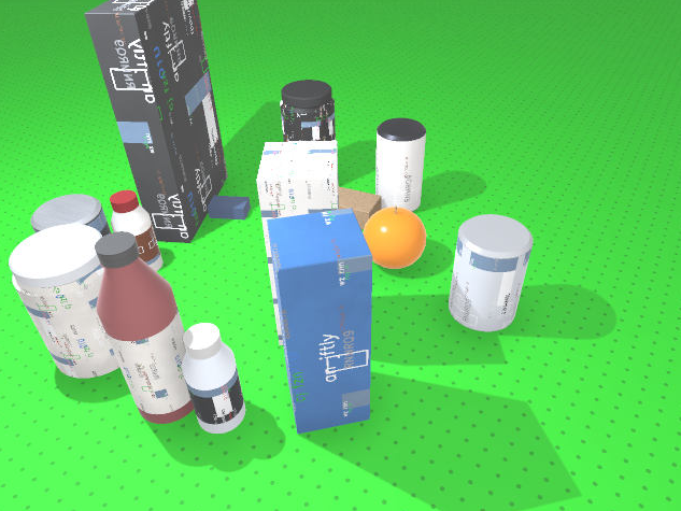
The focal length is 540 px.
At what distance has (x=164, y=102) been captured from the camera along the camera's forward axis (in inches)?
24.53

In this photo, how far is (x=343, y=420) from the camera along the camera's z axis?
1.620 feet

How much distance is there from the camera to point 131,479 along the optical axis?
46.2 centimetres

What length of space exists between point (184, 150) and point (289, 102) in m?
0.157

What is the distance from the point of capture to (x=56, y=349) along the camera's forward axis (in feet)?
1.700

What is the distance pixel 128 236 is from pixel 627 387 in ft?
1.577

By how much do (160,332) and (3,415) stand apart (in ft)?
0.692

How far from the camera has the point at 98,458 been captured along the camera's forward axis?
0.478 metres

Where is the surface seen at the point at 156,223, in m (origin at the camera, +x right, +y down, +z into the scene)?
(-0.244, -0.043, 0.712)

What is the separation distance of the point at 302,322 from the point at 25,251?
28.0 cm

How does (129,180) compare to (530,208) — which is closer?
(530,208)

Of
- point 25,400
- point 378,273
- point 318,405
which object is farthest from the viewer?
point 378,273

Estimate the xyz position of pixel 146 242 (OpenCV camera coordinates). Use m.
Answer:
(-0.236, -0.016, 0.652)

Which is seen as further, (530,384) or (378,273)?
(378,273)

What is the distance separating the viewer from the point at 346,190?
764 mm

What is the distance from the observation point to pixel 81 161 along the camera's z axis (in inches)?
36.17

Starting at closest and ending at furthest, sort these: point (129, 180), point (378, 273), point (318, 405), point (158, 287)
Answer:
point (158, 287)
point (318, 405)
point (378, 273)
point (129, 180)

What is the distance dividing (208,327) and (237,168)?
1.588 feet

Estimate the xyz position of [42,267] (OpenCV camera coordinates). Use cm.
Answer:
(-26.3, 1.0, 47.3)

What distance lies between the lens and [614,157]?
34.90 inches

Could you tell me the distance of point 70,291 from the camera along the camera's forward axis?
47.7 cm

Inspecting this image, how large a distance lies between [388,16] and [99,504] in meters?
1.504
